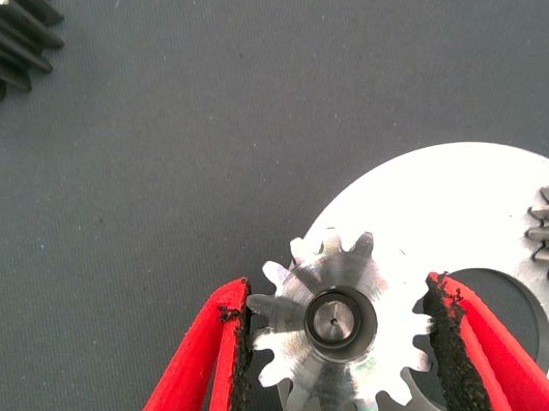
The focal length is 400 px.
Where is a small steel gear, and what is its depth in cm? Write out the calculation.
Pixel: (344, 325)
Opposite edges: (253, 339), (426, 316)
Size in the image = √((426 - 253)² + (339 - 316)²) = 175 px
True size ≈ 3.7 cm
Depth = focal length × true size / size in the image = 400 × 3.7 / 175 = 8.5 cm
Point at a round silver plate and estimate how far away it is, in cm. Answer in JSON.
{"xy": [452, 203], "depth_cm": 14.0}
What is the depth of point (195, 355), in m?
0.07
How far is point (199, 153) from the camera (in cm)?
14.6
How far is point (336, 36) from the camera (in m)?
0.15
